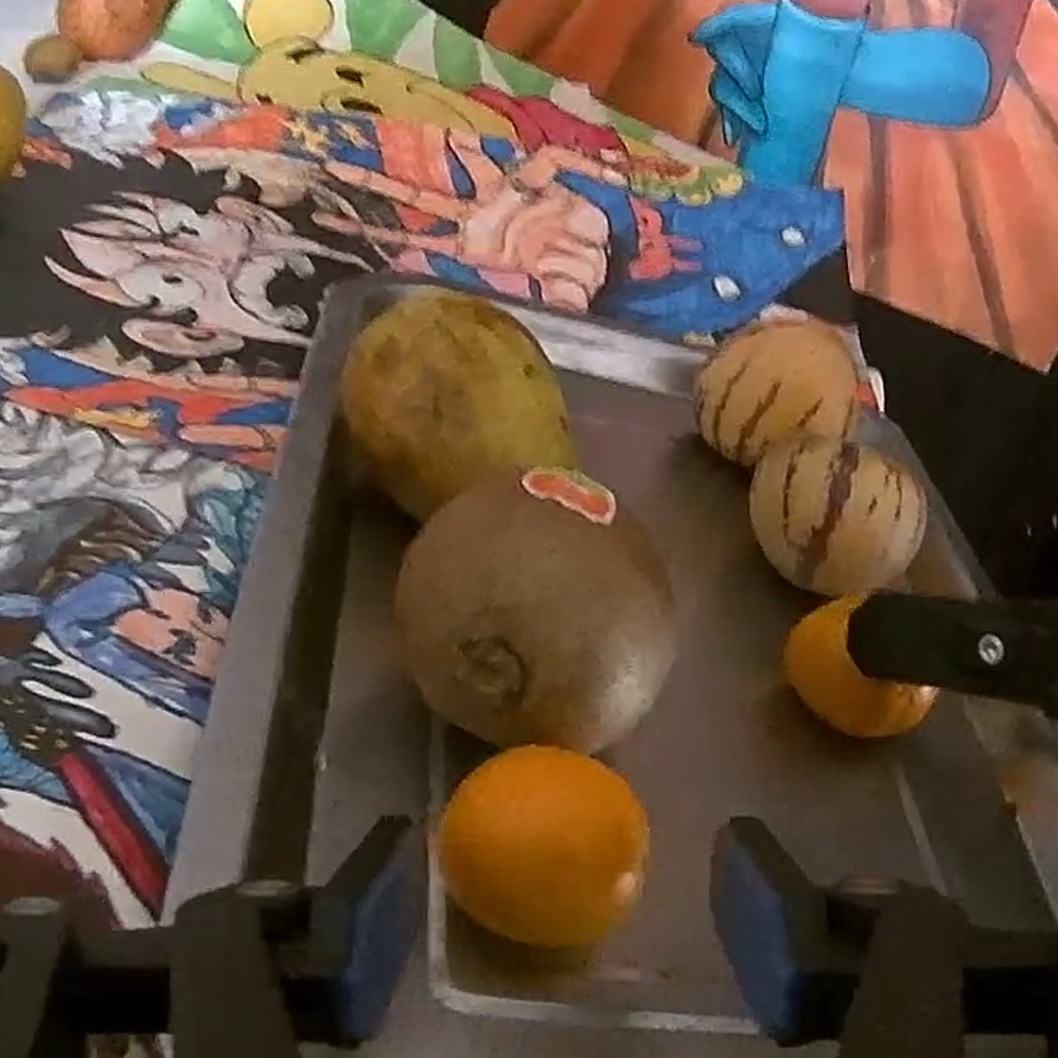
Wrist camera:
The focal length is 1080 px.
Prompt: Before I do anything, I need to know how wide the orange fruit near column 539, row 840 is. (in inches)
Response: ~1.3 inches

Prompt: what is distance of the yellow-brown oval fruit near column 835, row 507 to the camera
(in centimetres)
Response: ~27.0 centimetres

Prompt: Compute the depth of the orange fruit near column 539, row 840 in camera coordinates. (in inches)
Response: ~6.5 inches

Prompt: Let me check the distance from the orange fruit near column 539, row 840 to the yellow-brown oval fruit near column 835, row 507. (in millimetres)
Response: ~141 millimetres

